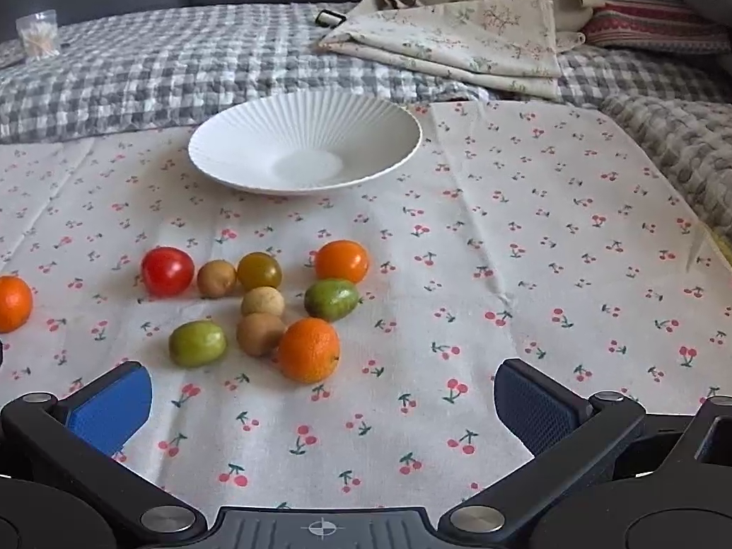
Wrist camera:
Looking at the picture, what's the actual width of the red tomato seen at <167, 267>? Use centimeters. A rough figure will do. Reply in plain English.
From the image, the width of the red tomato seen at <167, 267> is estimated at 4 cm.
what depth is the larger orange seen at <6, 296> at
Use centimeters. A rough figure will do. Reply in plain English.
The camera depth at the larger orange seen at <6, 296> is 33 cm.
How far from the camera would you say the white ribbed bowl seen at <301, 143> is? Use centimeters. A rough figure will do. Reply in plain English.
The white ribbed bowl seen at <301, 143> has a depth from the camera of 53 cm.
How far does the red tomato seen at <167, 267> lie from the point of view of this shot? Use centimeters. A rough figure will do. Reply in plain English.
The camera depth at the red tomato seen at <167, 267> is 35 cm.
Tell me the distance between the camera and the cherry-print cloth seen at <529, 232>. Use centimeters. A rough figure will do. Reply in plain English.
As far as I can tell, the cherry-print cloth seen at <529, 232> is 40 cm from the camera.
